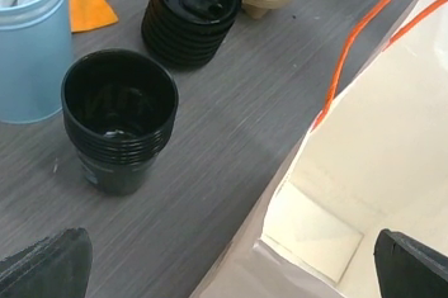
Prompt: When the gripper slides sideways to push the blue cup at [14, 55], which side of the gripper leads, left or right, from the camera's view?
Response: Left.

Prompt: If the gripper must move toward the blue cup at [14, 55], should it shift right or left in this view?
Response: Left.

